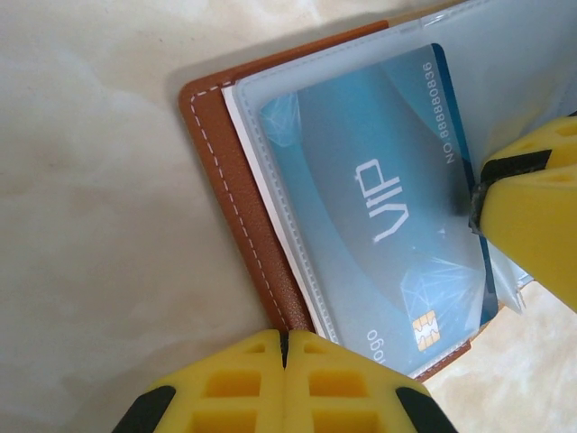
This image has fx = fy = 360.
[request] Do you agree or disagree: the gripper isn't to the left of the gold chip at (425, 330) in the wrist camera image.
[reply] Disagree
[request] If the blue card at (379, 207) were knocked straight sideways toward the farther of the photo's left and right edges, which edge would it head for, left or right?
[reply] Left
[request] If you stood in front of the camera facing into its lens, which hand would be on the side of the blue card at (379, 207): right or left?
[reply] Left
